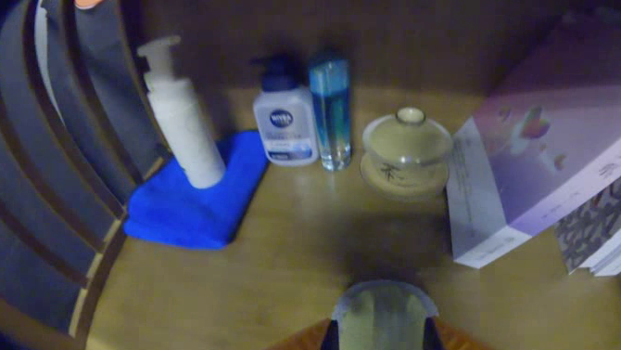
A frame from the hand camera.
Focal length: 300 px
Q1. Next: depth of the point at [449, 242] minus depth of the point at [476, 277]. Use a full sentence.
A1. The camera's distance to the point at [449, 242] is greater than its distance to the point at [476, 277] by 3.1 centimeters.

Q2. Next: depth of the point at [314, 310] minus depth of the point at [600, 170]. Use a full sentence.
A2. The camera's distance to the point at [314, 310] is greater than its distance to the point at [600, 170] by 9.7 centimeters.

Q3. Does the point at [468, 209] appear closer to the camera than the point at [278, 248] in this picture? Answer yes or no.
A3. Yes.

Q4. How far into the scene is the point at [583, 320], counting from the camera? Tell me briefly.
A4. The depth at the point at [583, 320] is 13.4 centimeters.

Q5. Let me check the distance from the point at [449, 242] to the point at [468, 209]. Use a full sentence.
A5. Between the point at [449, 242] and the point at [468, 209], the distance is 4.1 centimeters.

